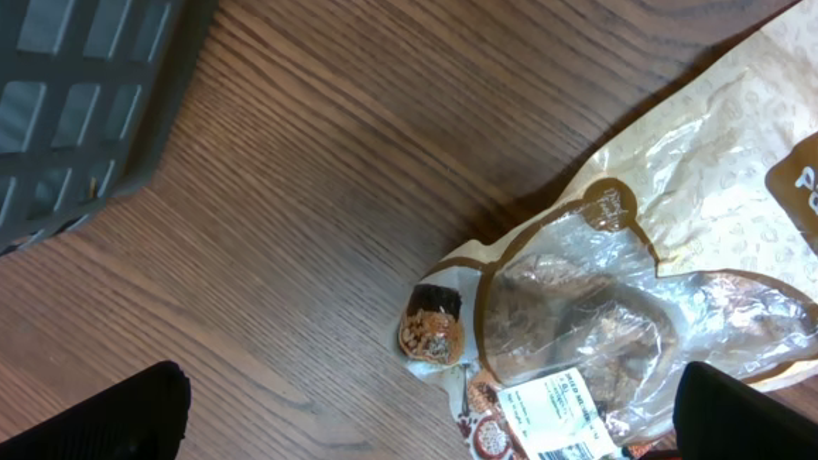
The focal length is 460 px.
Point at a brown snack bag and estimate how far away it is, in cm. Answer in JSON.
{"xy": [694, 258], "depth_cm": 18.4}
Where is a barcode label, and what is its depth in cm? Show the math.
Location: (555, 422)
Endpoints: (520, 442), (593, 406)
Size in pixels = sqrt((593 - 520)^2 + (442 - 406)^2) = 81 px
Real size ≈ 3.8 cm
Depth = focal length * real size / size in pixels = 460 * 3.8 / 81 = 21.6 cm
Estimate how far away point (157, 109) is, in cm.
22.3
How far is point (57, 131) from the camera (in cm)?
16.2
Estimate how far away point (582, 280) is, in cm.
19.8
